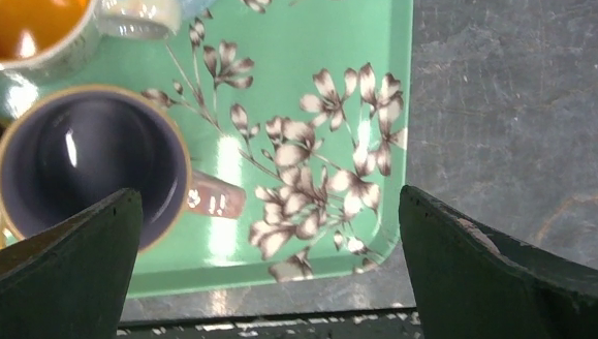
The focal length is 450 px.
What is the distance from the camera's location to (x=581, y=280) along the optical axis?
0.257ft

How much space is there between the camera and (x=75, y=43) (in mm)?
198

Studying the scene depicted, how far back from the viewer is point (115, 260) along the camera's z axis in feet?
0.400

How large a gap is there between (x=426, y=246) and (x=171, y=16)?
172mm

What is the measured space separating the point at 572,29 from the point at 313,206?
357 mm

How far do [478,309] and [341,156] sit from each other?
29.4cm

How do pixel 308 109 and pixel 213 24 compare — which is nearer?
pixel 213 24

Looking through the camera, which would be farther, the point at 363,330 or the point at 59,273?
the point at 363,330

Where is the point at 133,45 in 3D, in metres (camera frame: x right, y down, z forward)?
(-0.118, -0.088, 0.306)

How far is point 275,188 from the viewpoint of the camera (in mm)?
365

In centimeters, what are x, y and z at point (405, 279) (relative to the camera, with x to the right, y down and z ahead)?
(10.0, 10.4, 43.6)

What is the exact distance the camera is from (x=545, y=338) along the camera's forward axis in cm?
7.4

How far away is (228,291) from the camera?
36.4 centimetres

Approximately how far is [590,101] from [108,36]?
1.669 feet

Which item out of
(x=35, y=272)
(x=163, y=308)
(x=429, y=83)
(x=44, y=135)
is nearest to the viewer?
(x=35, y=272)

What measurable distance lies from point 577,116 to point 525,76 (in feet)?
0.304

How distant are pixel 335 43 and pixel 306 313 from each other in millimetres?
233

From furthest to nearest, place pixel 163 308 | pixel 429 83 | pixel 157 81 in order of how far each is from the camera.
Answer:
pixel 429 83
pixel 163 308
pixel 157 81

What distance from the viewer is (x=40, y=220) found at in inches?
8.33

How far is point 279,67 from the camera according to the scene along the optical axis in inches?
13.93

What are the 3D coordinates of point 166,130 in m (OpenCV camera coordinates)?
(-0.065, -0.019, 0.214)

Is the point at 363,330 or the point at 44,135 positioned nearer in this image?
the point at 44,135

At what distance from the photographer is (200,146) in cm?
33.5
